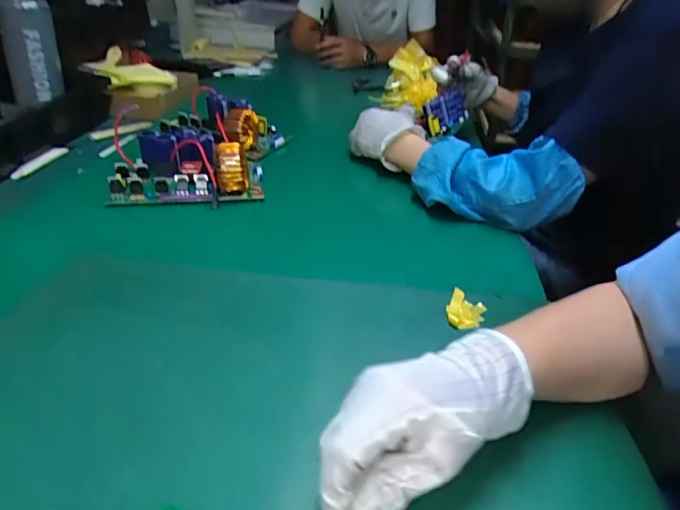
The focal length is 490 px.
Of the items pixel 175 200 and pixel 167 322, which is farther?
pixel 175 200

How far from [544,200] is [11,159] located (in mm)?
696

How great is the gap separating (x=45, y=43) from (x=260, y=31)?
0.872 metres

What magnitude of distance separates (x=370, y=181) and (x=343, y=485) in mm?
578

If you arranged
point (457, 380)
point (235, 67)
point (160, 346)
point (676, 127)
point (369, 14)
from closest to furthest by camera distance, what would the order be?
point (457, 380), point (160, 346), point (676, 127), point (235, 67), point (369, 14)

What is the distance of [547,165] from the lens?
0.569m

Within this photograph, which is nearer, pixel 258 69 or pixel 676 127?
pixel 676 127

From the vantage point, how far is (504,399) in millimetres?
288

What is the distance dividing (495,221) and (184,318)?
0.396m

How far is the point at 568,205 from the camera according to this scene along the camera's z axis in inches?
22.98

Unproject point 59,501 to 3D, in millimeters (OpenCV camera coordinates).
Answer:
(-166, 147, 303)

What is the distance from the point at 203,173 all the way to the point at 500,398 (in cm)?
51.0

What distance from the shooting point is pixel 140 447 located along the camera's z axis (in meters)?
0.329

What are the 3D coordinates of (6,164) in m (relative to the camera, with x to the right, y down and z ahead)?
(-0.439, -0.120, 0.678)

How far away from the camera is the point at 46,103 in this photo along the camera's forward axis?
84.5cm

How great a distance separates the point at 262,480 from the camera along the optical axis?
30.7 cm

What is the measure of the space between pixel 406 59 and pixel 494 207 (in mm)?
868

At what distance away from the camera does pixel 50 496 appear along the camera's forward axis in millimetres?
304

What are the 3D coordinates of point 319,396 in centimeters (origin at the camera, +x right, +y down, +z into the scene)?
(-1.5, 10.7, 37.4)

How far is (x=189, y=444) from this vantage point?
1.083 feet

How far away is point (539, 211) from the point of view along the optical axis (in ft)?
1.938

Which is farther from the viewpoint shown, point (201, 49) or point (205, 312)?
point (201, 49)

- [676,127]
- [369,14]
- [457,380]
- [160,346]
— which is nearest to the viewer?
[457,380]
